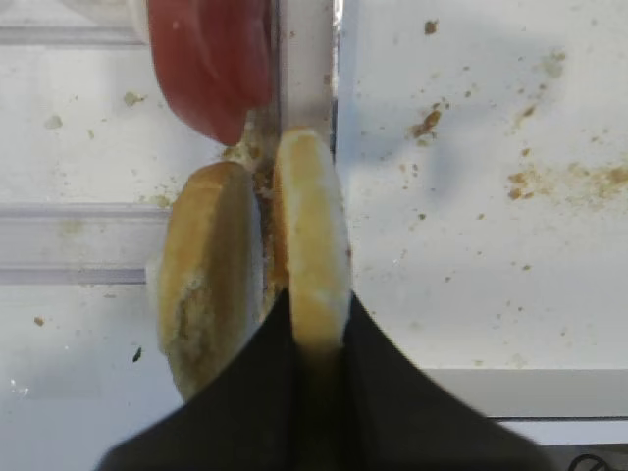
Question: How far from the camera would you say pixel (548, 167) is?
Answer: 20.8 cm, roughly.

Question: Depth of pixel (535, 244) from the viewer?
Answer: Roughly 22.0 cm from the viewpoint.

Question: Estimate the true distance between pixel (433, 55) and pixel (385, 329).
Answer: 12.7 cm

